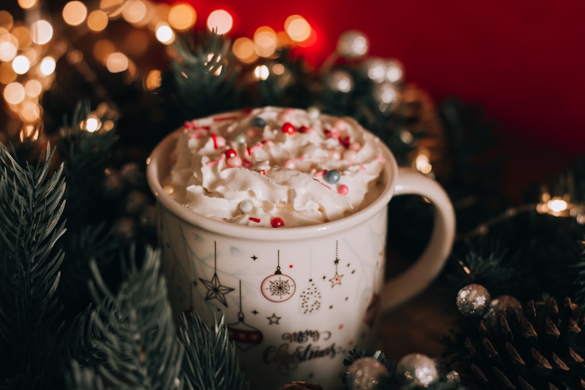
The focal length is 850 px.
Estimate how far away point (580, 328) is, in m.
0.277
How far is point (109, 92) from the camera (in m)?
0.408
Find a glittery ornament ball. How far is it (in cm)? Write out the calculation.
Position in the image: (502, 309)
Endpoints: (483, 317), (519, 301)
Size in pixels = sqrt((519 - 483)^2 + (317 - 301)^2) = 39 px
Physical size ≈ 1.4 cm
Depth = focal length * physical size / size in pixels = 850 * 1.4 / 39 = 30.5 cm
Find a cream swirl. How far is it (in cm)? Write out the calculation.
Position in the image: (275, 166)
Endpoints: (173, 166), (382, 166)
Size in pixels = 382 - 173 = 209 px
Physical size ≈ 7.3 cm
Depth = focal length * physical size / size in pixels = 850 * 7.3 / 209 = 29.7 cm
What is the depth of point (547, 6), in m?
0.403
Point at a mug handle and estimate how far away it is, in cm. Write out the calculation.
Position in the image: (434, 245)
Endpoints: (409, 297), (433, 179)
Size in pixels = sqrt((433 - 409)^2 + (297 - 179)^2) = 120 px
Physical size ≈ 4.7 cm
Depth = focal length * physical size / size in pixels = 850 * 4.7 / 120 = 33.3 cm
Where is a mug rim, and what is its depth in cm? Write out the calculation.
Position in the image: (260, 231)
Endpoints: (151, 191), (381, 209)
Size in pixels = sqrt((381 - 151)^2 + (209 - 191)^2) = 231 px
Physical size ≈ 7.6 cm
Depth = focal length * physical size / size in pixels = 850 * 7.6 / 231 = 28.0 cm
